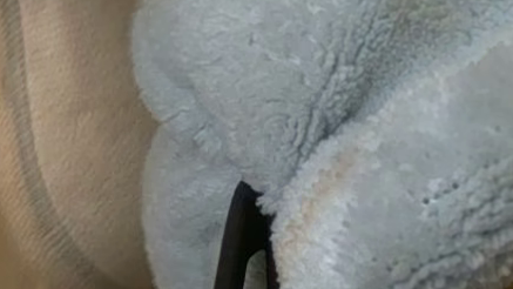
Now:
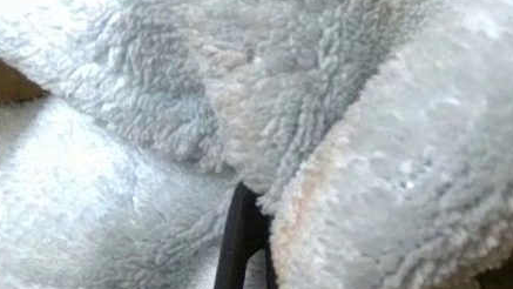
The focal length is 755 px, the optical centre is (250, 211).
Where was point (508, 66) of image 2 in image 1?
moved
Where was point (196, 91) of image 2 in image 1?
moved
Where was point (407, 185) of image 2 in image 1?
moved
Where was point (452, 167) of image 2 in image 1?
moved
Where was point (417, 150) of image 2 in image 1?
moved
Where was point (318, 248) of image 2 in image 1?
moved
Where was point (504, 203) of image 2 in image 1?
moved
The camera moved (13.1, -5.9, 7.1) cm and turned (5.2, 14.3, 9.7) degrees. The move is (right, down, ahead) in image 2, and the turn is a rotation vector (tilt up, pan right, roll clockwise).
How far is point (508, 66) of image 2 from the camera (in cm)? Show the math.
Same point in image 1: it moved, so can't triangulate
Estimated depth ≈ 8.2 cm
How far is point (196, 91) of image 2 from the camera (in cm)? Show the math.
Same point in image 1: it moved, so can't triangulate
Estimated depth ≈ 11.5 cm
